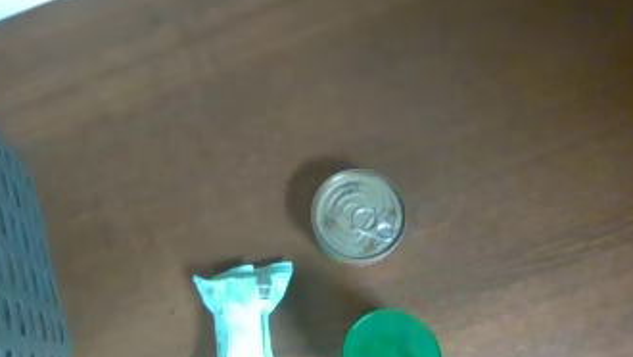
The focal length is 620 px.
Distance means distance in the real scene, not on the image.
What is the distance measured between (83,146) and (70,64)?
0.092 m

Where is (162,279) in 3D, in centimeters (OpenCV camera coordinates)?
(-13.4, 8.7, 52.7)

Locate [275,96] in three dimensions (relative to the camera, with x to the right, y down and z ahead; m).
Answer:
(-0.040, -0.076, 0.581)

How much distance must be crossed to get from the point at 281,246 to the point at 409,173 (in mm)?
128

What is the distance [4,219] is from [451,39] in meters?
0.421

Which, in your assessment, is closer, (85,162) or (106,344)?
(106,344)

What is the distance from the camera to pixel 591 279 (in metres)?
0.534

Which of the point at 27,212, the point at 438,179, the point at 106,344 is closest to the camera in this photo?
the point at 27,212

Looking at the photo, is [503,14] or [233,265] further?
[503,14]

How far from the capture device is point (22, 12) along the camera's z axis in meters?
0.609

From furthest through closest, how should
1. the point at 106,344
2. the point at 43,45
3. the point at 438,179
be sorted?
the point at 43,45 > the point at 438,179 > the point at 106,344

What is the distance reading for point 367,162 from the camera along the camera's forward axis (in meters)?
0.562

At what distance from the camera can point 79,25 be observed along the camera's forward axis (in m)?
0.604

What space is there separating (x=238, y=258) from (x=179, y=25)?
0.241m

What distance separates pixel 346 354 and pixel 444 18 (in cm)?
33.6

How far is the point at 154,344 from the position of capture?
1.674 feet

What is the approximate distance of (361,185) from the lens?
521 millimetres

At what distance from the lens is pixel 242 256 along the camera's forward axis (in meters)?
0.535

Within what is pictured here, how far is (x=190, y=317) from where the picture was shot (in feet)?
1.698

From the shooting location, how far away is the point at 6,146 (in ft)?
1.523

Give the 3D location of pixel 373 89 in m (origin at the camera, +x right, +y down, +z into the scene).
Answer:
(0.049, -0.082, 0.584)

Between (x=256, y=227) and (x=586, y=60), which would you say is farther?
(x=586, y=60)

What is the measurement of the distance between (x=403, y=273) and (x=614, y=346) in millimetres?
164
